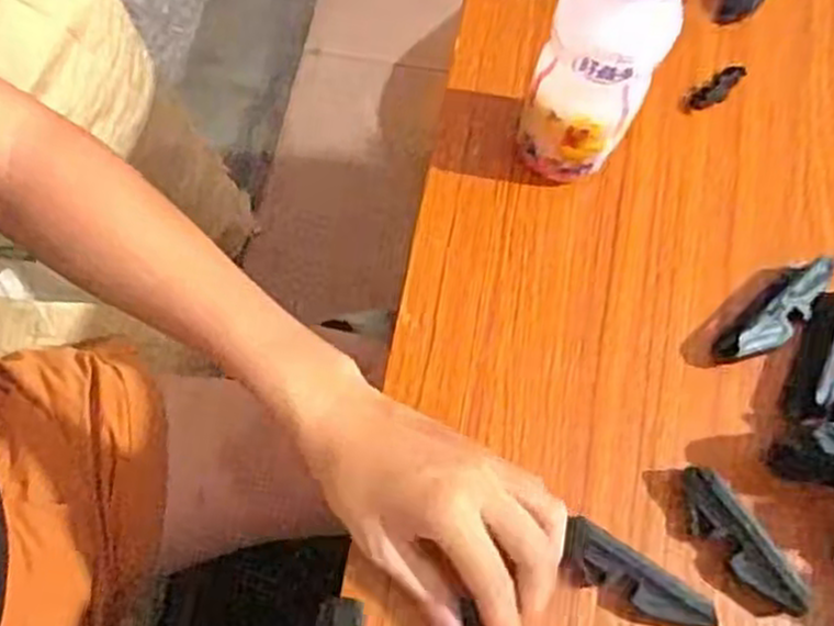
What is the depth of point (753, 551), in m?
0.36
